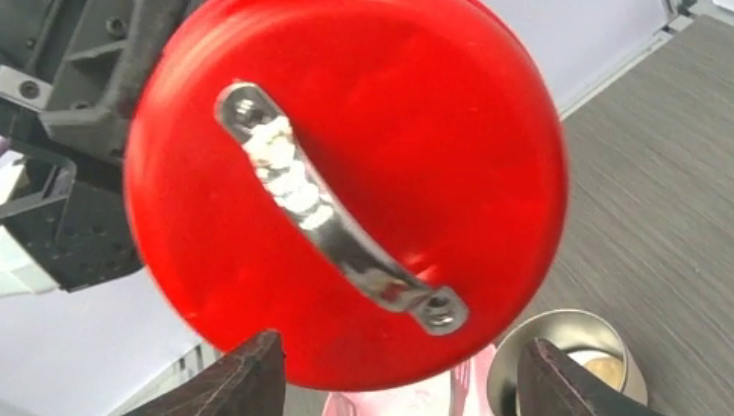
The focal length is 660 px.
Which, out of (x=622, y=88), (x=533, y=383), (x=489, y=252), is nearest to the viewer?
(x=533, y=383)

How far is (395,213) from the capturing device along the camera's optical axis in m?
0.150

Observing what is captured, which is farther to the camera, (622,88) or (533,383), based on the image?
(622,88)

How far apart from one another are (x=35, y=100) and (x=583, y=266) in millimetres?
513

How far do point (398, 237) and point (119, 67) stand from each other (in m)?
0.090

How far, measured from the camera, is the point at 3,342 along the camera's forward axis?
0.811 meters

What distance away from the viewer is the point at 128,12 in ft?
0.715

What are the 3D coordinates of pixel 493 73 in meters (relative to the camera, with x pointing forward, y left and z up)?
(0.139, -0.027, 0.028)

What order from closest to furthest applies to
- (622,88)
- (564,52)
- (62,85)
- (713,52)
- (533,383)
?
1. (533,383)
2. (62,85)
3. (713,52)
4. (622,88)
5. (564,52)

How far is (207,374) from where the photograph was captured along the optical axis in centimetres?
11.6

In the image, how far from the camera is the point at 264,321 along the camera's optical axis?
0.161 metres

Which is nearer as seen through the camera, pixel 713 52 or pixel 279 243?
pixel 279 243

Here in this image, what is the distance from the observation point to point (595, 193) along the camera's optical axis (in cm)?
66.7

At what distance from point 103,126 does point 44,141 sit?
14.2cm

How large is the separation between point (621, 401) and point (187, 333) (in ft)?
2.796

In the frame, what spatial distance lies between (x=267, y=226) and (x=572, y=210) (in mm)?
570

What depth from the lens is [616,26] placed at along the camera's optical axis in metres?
0.830

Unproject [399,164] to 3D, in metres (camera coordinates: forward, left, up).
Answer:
(0.146, -0.007, 0.009)

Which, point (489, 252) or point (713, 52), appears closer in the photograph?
point (489, 252)

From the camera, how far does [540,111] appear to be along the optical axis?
14.3cm

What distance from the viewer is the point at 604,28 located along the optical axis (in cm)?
82.7

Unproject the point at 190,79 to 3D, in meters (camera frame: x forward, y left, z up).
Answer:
(0.142, 0.036, 0.026)

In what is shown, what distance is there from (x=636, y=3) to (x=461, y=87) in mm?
788
